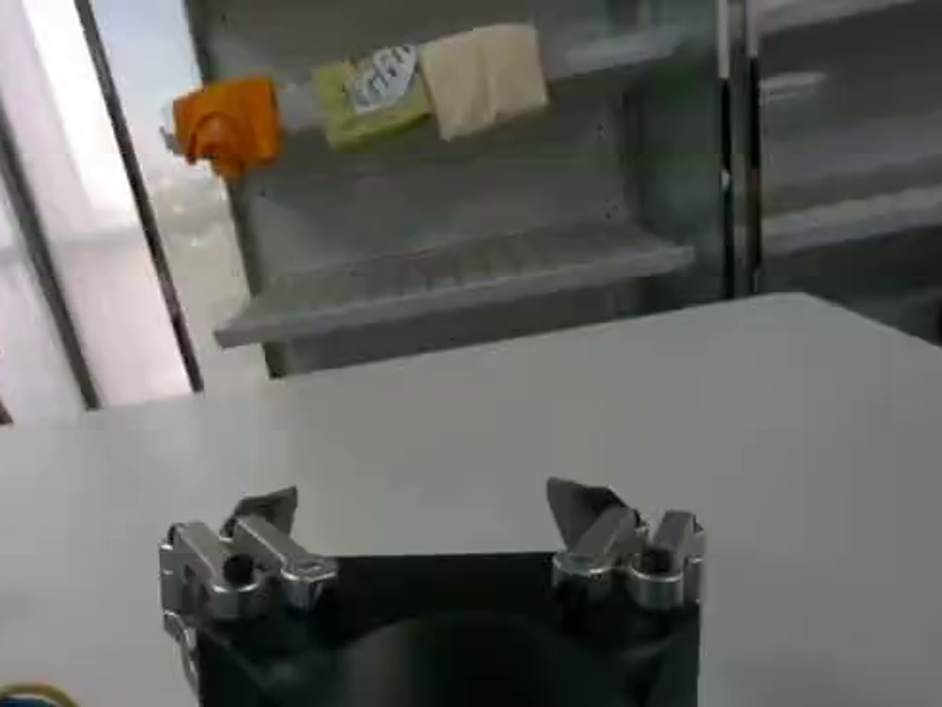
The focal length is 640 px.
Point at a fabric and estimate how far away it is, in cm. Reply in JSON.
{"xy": [483, 72], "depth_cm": 106.3}
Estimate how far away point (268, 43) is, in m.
1.442
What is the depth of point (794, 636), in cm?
24.5
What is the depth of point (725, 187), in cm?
100.6
